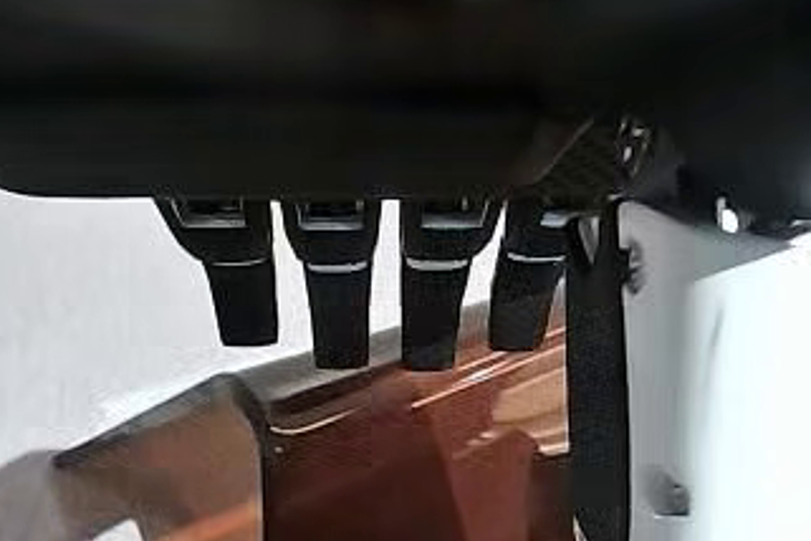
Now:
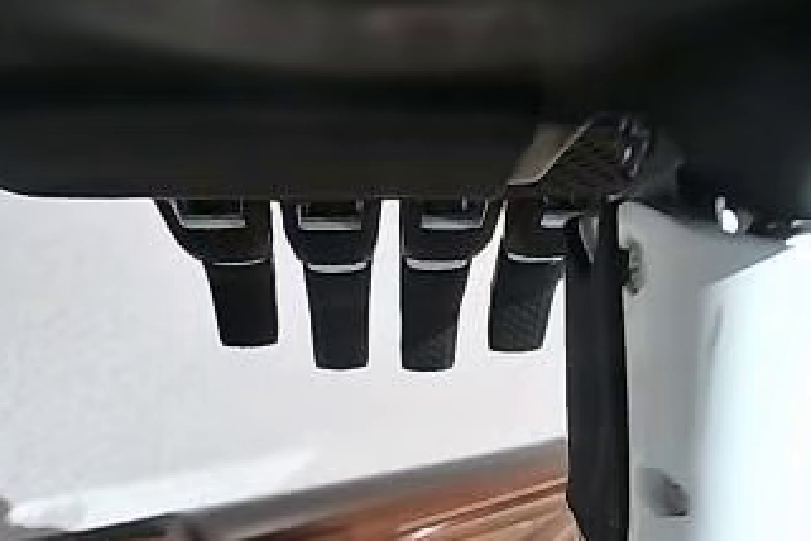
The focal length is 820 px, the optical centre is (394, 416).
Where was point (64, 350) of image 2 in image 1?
[107, 250]
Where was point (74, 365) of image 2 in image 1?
[120, 264]
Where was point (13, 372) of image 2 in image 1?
[62, 279]
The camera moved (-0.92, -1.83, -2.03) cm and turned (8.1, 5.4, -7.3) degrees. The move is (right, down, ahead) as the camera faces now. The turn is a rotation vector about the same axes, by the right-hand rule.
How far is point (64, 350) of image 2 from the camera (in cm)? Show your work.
In image 1: (107, 250)
Lens distortion: small
Without the rotation = (107, 250) rotated by (-8.1, -5.4, 7.3) degrees = (41, 324)
Shift in y = 324 - 350 = -26 px
Pixels from centre = 324 - 416 = -92 px
Depth = (focal length * move down - pixels from centre * move ahead) / shift = (820 * (-1.83) - (-92) * (-2.03)) / (-26) = (-1500.6 - 186.76) / (-26) = -1687.36 / (-26) = 64.9 cm
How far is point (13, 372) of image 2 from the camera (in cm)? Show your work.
In image 1: (62, 279)
Lens distortion: small
Without the rotation = (62, 279) rotated by (-8.1, -5.4, 7.3) degrees = (-11, 346)
Shift in y = 346 - 372 = -26 px
Pixels from centre = 346 - 416 = -70 px
Depth = (focal length * move down - pixels from centre * move ahead) / shift = (820 * (-1.83) - (-70) * (-2.03)) / (-26) = (-1500.6 - 142.1) / (-26) = -1642.7 / (-26) = 63.2 cm
